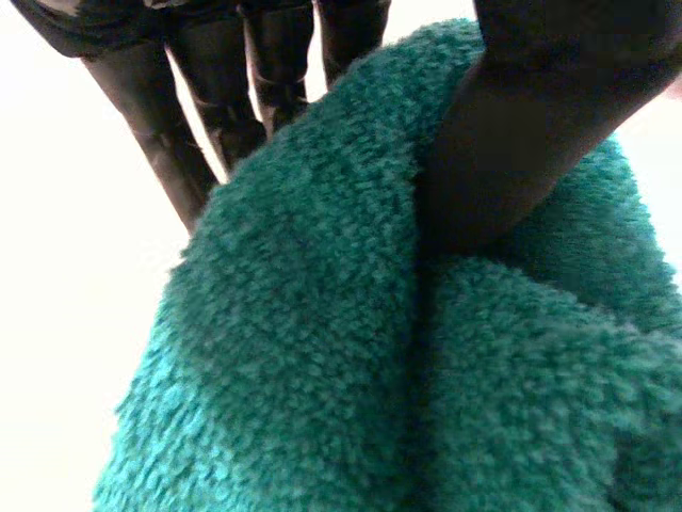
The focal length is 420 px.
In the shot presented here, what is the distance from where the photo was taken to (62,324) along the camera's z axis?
0.521m

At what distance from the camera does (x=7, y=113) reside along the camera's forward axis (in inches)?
20.90

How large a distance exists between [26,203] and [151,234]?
15.2cm

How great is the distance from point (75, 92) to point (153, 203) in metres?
0.180

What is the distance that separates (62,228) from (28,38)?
10.17 inches

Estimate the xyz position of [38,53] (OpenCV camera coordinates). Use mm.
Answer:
(-402, -273, 550)

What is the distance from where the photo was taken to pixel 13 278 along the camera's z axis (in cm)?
51.1

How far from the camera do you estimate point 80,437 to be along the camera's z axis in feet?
1.680

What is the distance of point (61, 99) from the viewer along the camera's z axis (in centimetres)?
55.2

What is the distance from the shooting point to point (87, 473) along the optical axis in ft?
1.673

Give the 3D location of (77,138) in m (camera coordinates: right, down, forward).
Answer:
(-0.352, -0.162, 0.552)

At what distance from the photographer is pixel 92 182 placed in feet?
1.808

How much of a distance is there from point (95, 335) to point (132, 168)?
0.746ft

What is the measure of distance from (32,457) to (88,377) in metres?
0.105

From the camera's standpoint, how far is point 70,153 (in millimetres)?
547

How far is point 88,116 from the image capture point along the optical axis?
0.560 meters

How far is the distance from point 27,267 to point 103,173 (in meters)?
0.150

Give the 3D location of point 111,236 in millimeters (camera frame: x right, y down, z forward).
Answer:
(-305, -31, 551)
